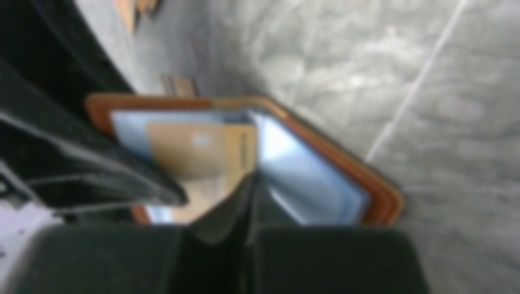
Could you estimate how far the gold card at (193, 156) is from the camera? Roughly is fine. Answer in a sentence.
Measured from the camera, the gold card at (193, 156) is 139 mm away.

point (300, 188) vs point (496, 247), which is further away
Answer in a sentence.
Between point (300, 188) and point (496, 247), the one lying at greater depth is point (300, 188).

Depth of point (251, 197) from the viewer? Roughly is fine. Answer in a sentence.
The range from the camera to point (251, 197) is 107 mm.

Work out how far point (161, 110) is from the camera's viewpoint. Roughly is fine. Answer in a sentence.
Measured from the camera, point (161, 110) is 127 mm away.

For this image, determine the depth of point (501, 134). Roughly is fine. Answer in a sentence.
Point (501, 134) lies at roughly 64 mm from the camera.

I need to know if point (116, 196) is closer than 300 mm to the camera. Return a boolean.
true

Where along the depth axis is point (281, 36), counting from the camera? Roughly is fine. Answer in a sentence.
Relative to the camera, point (281, 36) sits at a depth of 106 mm.

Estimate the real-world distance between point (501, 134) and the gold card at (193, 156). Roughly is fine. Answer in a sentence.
A straight line from point (501, 134) to the gold card at (193, 156) would be 121 mm long.

